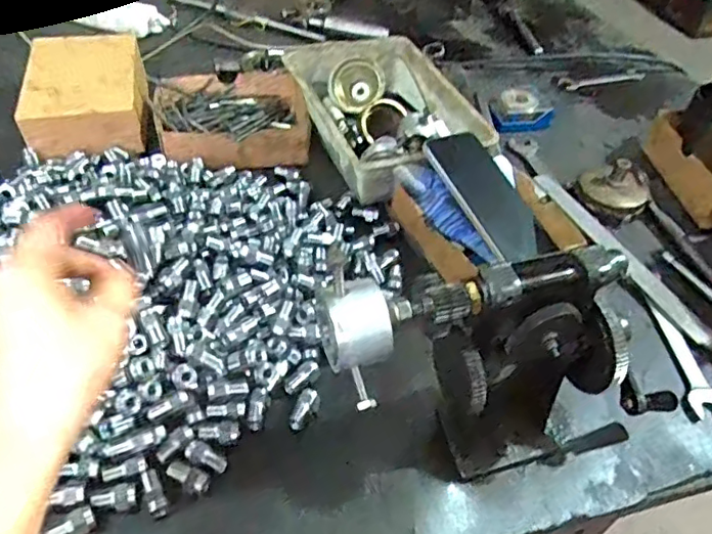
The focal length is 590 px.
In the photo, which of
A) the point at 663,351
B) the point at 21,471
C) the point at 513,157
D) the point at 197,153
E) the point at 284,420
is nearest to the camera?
the point at 21,471

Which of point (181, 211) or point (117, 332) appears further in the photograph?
point (181, 211)

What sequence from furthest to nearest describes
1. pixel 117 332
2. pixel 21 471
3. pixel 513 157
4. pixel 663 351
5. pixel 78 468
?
pixel 513 157, pixel 663 351, pixel 78 468, pixel 117 332, pixel 21 471

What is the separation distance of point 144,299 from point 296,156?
0.950 feet

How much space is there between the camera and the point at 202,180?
617 millimetres

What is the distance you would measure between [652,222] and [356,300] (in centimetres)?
48.4

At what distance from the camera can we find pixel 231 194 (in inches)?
23.82

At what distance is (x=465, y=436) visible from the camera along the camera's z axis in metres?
0.45

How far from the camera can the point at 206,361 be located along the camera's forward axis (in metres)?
0.44

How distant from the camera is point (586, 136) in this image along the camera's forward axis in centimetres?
76.8

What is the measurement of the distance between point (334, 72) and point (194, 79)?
0.17 metres

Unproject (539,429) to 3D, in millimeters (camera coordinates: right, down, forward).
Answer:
(142, 125, 460)

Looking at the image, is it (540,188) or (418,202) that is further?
(540,188)

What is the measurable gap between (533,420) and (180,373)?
272mm

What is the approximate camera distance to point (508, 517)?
425mm

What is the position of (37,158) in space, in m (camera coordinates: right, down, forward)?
(-0.341, -0.117, 0.636)

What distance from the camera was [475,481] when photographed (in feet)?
1.43

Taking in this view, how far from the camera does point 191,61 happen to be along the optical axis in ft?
2.61

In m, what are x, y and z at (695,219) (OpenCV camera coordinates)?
(0.378, -0.053, 0.662)

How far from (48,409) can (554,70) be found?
2.806ft

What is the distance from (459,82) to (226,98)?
0.31 meters

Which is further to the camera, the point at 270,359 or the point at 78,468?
the point at 270,359

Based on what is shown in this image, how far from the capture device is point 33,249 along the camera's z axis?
292 mm
